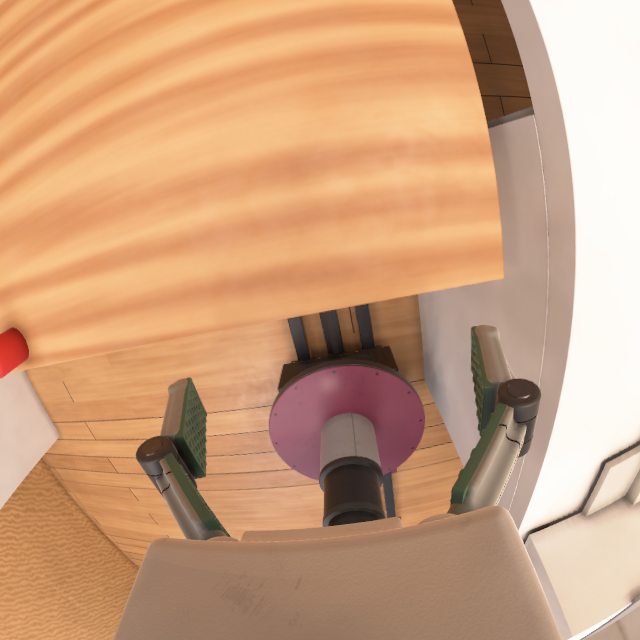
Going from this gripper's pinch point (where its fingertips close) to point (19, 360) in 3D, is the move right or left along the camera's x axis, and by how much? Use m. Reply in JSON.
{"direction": "left", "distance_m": 0.348}

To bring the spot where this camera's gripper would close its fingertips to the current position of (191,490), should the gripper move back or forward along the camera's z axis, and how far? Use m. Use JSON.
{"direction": "back", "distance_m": 0.070}

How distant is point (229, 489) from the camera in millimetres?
1423

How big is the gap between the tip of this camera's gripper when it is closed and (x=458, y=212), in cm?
16.2

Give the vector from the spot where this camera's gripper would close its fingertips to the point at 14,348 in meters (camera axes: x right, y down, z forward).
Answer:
(-0.346, 0.005, 0.100)

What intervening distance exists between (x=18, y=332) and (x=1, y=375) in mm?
55

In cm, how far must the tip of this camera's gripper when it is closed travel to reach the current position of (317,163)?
15.0

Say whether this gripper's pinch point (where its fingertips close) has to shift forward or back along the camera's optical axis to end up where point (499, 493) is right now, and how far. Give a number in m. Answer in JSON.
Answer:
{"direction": "back", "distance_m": 0.085}

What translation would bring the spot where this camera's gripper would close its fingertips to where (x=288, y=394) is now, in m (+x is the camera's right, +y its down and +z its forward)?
(-0.092, 0.178, 0.735)

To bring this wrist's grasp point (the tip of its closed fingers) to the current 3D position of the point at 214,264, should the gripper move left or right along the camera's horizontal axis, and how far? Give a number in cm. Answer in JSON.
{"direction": "left", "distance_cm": 8.7}

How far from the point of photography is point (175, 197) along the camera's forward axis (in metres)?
0.224

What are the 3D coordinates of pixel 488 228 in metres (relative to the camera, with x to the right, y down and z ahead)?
(0.132, -0.072, 0.229)

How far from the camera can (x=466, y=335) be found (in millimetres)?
640

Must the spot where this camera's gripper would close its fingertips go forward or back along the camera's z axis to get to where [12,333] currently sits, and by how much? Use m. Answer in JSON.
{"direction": "forward", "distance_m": 0.105}

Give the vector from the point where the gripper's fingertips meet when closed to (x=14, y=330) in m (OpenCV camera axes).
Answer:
(-0.358, -0.015, 0.110)

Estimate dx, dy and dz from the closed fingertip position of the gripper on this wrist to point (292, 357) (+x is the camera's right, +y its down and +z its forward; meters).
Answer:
(-0.101, 0.104, 0.985)

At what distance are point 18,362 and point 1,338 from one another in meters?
0.035

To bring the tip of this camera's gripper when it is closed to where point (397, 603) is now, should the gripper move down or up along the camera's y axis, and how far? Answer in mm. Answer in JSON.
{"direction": "down", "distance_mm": 17}

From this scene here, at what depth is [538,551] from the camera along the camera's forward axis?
0.375m

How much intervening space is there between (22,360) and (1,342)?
0.038m
